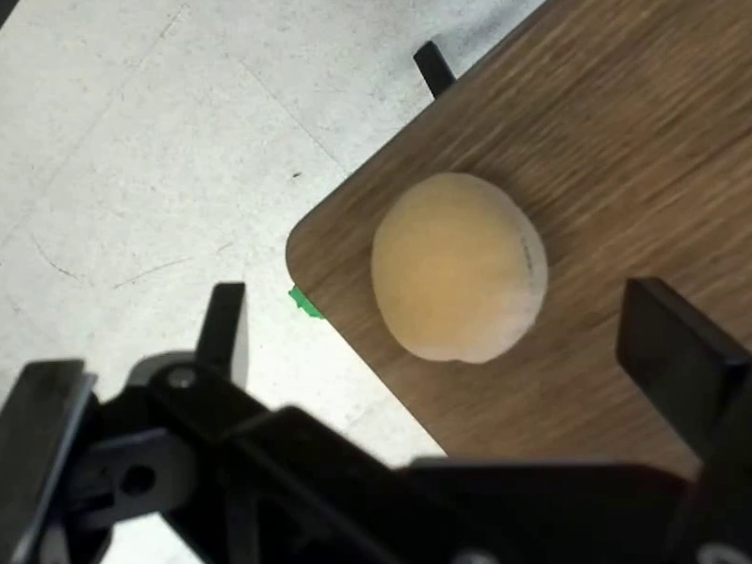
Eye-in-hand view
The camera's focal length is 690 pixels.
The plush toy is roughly 5cm across.
